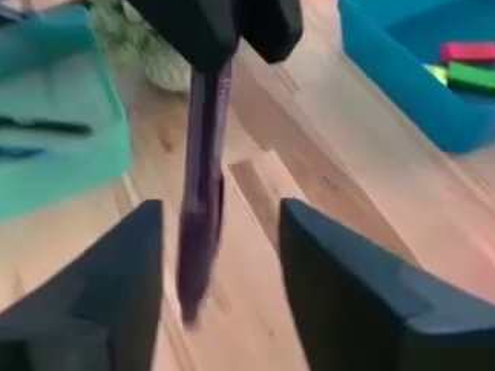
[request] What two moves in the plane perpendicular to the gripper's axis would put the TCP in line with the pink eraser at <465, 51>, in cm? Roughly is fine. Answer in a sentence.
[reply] Go 26 centimetres right and 3 centimetres down.
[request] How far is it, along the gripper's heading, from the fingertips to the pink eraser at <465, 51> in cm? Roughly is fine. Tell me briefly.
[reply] 37 centimetres in the pointing direction.
